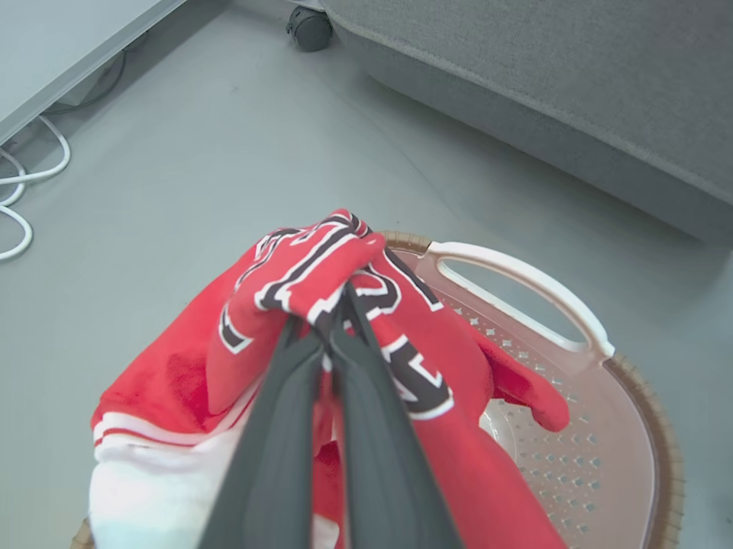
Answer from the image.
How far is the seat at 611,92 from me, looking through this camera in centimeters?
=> 27.8cm.
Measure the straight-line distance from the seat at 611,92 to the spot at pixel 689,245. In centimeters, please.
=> 23.3cm.
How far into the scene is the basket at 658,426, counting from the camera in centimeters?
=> 19.2cm.
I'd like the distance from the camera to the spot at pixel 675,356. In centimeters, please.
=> 36.3cm.
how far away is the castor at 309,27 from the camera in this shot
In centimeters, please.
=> 50.5cm.
